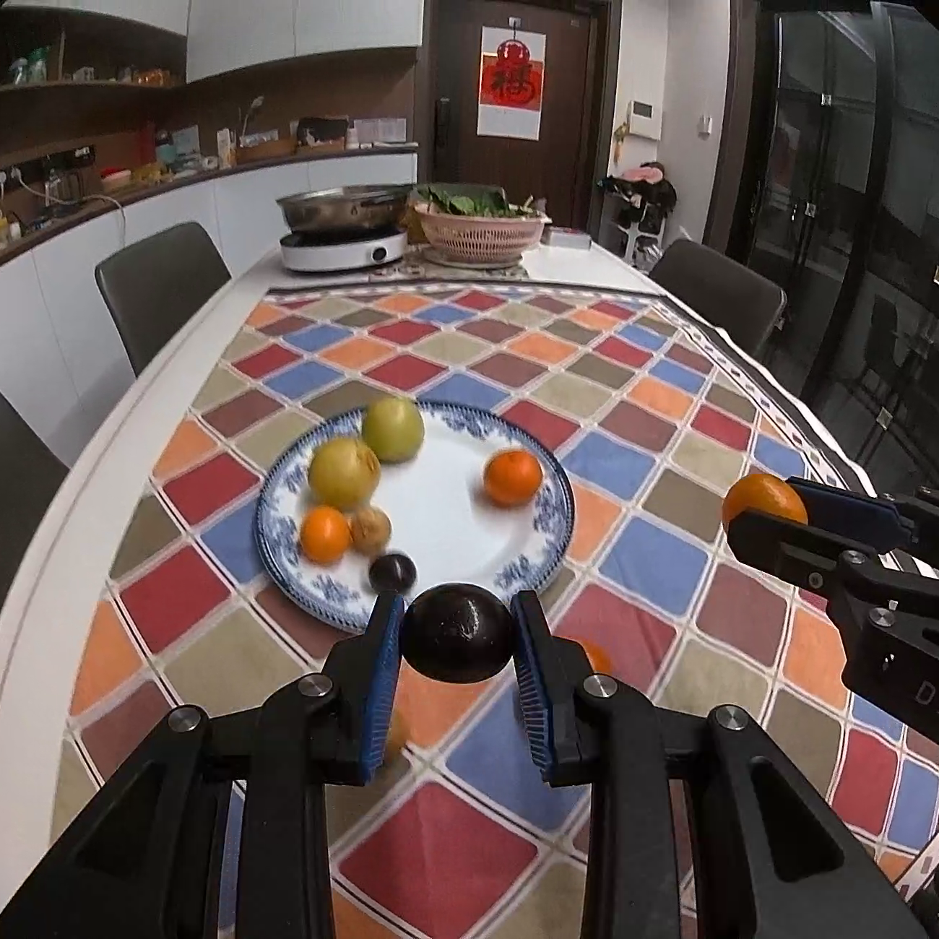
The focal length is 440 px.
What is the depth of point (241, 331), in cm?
53.0
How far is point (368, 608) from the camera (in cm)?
23.4
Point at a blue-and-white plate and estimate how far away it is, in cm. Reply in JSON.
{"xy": [459, 539], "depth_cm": 28.3}
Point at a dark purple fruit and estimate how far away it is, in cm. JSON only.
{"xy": [455, 630], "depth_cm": 10.0}
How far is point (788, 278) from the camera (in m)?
1.23
